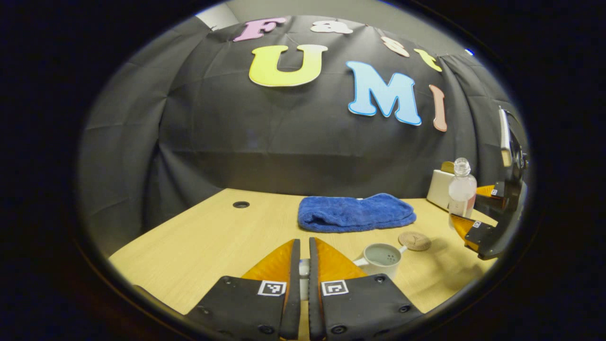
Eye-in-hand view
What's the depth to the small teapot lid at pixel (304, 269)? 8.6 centimeters
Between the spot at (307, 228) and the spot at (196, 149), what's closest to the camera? the spot at (307, 228)
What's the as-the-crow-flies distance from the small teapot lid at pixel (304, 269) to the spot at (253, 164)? 56.4 centimeters
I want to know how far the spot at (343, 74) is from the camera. 51.4 centimeters
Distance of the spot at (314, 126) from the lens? 56.6 centimeters
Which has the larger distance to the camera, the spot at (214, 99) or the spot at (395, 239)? the spot at (214, 99)
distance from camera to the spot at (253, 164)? 59.8 centimeters
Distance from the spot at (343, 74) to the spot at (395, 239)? 72.9 centimeters
